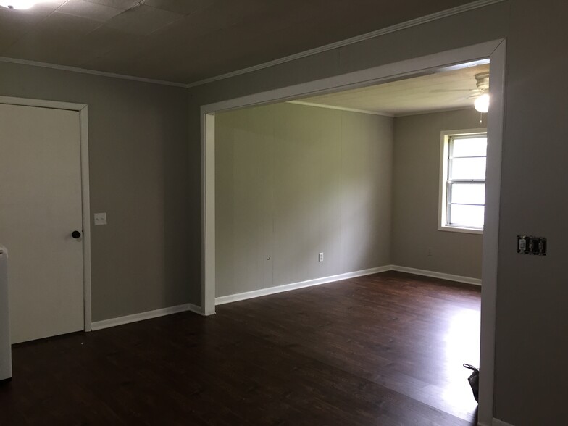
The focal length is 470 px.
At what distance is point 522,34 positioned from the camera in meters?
2.50

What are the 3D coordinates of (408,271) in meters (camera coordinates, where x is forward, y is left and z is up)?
(7.39, -1.95, -0.91)

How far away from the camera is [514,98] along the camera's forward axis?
8.38ft

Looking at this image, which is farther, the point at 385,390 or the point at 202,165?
the point at 202,165

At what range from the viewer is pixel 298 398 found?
10.3 feet

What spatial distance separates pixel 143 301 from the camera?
489 centimetres

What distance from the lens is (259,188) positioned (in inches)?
227

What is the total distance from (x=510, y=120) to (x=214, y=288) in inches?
137

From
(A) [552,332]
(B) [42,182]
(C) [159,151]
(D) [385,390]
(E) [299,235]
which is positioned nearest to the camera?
(A) [552,332]

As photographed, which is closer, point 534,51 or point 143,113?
point 534,51

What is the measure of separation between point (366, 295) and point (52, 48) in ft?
14.0

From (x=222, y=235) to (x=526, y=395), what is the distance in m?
3.61

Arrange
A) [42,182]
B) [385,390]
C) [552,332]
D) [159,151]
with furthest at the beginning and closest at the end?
[159,151] > [42,182] > [385,390] > [552,332]

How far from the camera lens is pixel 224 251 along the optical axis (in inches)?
216

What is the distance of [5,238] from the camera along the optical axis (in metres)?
4.05

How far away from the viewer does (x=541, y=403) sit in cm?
251

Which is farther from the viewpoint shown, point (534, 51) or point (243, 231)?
point (243, 231)

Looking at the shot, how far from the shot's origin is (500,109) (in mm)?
2592

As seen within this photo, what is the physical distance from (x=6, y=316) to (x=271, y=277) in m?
3.20

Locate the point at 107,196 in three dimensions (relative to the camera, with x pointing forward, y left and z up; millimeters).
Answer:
(4609, 1723, 159)

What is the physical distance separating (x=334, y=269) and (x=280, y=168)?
1.75 m

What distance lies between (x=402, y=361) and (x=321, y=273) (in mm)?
2821

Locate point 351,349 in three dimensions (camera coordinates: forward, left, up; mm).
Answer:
(4043, -574, -1170)
